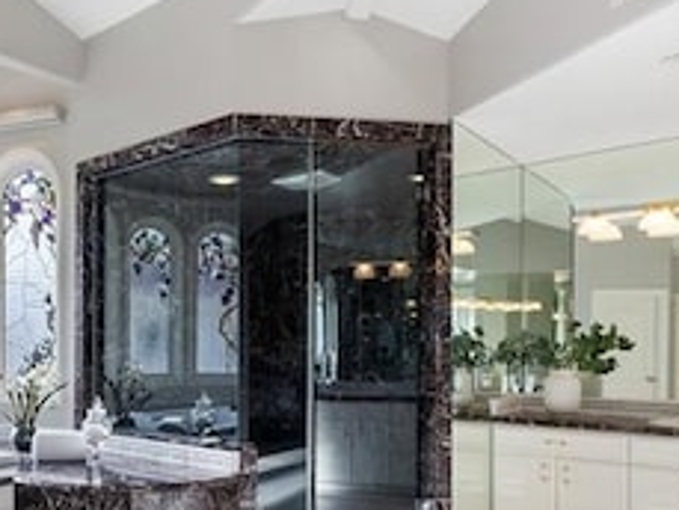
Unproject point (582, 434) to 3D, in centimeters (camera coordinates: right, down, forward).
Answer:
(125, 101, 427)

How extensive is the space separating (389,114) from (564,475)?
7.29 ft

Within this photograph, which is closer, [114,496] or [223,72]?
[114,496]

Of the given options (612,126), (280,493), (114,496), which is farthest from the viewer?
(612,126)

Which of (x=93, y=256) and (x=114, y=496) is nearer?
(x=114, y=496)

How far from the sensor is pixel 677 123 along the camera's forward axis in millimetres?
4460

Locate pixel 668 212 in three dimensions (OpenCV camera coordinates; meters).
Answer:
(1.79, -0.20, 4.78)

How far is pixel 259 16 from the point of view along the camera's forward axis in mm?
3801

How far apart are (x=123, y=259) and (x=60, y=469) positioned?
142 cm

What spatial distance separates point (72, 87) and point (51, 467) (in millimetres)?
2379

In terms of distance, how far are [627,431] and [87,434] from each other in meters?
2.85

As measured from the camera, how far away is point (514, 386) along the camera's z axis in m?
4.93

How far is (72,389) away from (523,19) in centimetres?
310

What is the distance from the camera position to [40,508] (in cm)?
302

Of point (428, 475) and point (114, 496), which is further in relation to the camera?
point (428, 475)

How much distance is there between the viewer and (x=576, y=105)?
13.4 ft

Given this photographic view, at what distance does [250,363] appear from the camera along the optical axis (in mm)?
3951

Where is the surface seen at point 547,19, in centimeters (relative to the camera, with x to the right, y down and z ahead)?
(83, -101, 362)

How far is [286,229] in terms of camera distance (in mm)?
3951

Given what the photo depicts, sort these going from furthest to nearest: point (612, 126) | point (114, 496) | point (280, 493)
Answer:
point (612, 126) > point (280, 493) > point (114, 496)

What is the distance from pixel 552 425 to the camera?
4.36m

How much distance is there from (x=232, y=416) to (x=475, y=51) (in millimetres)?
2274

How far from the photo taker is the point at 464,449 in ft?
14.3
